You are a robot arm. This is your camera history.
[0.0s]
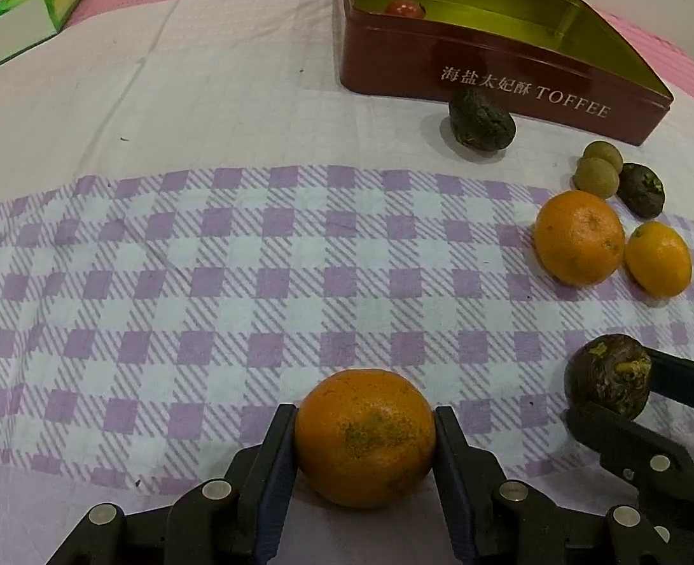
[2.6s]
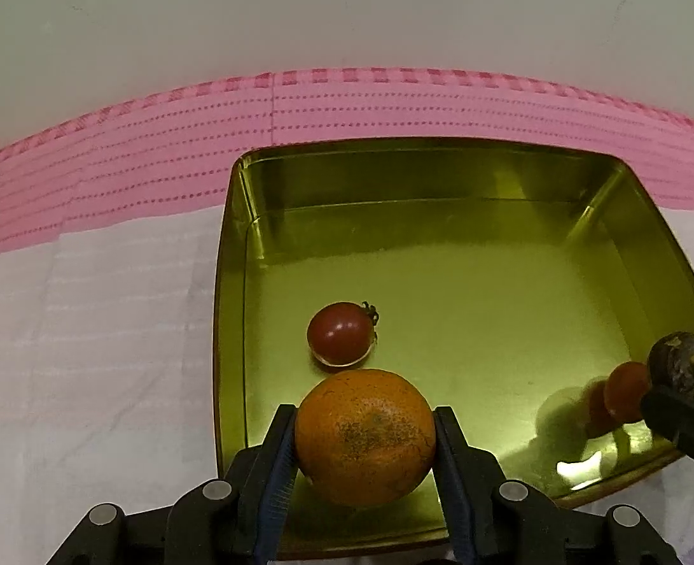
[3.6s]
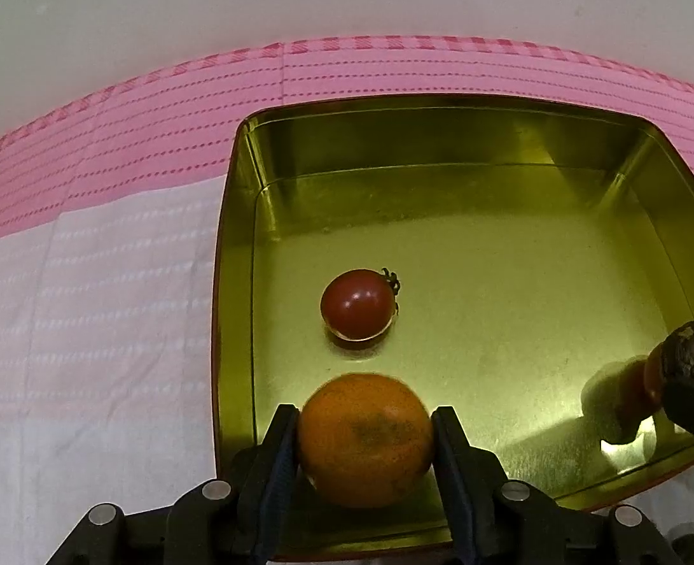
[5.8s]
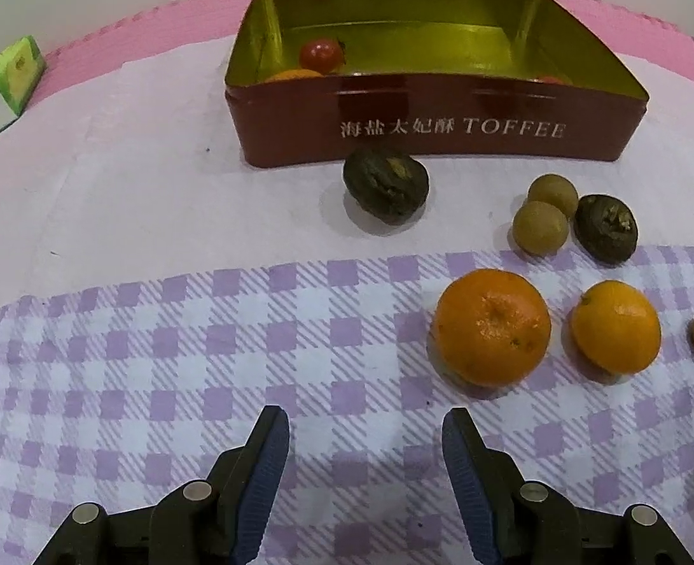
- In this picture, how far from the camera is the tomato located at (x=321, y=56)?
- 22.0 cm
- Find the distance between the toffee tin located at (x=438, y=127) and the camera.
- 18.1 cm
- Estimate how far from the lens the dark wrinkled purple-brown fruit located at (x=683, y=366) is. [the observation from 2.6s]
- 10.7 cm
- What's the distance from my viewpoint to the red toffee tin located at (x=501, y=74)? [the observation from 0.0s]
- 18.7 cm
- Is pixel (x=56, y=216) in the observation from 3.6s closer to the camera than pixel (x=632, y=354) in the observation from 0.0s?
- no
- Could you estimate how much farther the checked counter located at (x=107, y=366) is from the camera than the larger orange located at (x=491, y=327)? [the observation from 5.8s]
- 3.1 cm
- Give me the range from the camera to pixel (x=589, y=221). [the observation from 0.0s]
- 13.6 cm
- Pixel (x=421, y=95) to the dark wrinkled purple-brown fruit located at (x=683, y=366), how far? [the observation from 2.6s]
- 27.3 cm
